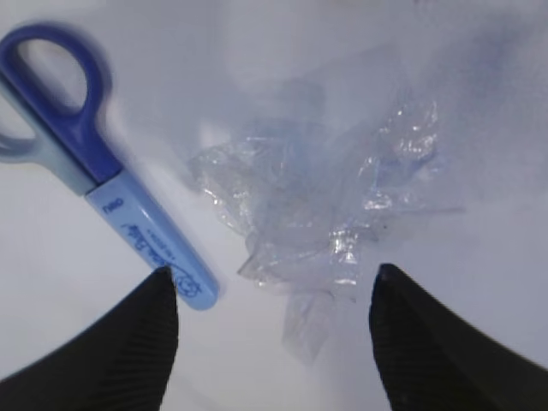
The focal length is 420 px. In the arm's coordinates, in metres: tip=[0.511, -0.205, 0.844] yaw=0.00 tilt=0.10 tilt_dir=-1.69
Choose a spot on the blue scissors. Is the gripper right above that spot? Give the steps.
Blue scissors: pixel (104, 189)
Going straight down, the gripper lands at: (270, 190)
Error right in the image ≈ -0.061 m
Error up in the image ≈ 0.004 m
Image right, in the arm's axes = (cos(yaw), sin(yaw)) = (cos(0.00), sin(0.00)) = (1.000, 0.000)
Image up, in the arm's axes = (-sin(yaw), cos(yaw)) = (0.000, 1.000)
Move = error right · image right + error up · image up = -0.061 · (1.000, 0.000) + 0.004 · (0.000, 1.000) = (-0.061, 0.004) m
New position = tip + move = (0.511, -0.205) + (-0.061, 0.004) = (0.450, -0.201) m
Length of the move = √((-0.061)² + 0.004²) = 0.061 m
Lined up (within 0.02 m)? 0.061 ≥ 0.02, so no
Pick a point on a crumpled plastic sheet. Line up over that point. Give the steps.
Crumpled plastic sheet: pixel (317, 232)
Going straight down, the gripper lands at: (270, 190)
Error right in the image ≈ 0.019 m
Error up in the image ≈ -0.019 m
Image right, in the arm's axes = (cos(yaw), sin(yaw)) = (cos(0.00), sin(0.00)) = (1.000, 0.000)
Image up, in the arm's axes = (-sin(yaw), cos(yaw)) = (0.000, 1.000)
Move = error right · image right + error up · image up = 0.019 · (1.000, 0.000) + (-0.019) · (0.000, 1.000) = (0.019, -0.019) m
New position = tip + move = (0.511, -0.205) + (0.019, -0.019) = (0.530, -0.224) m
Length of the move = √(0.019² + (-0.019)²) = 0.027 m
Lined up before moving (within 0.02 m)? 0.027 ≥ 0.02, so no
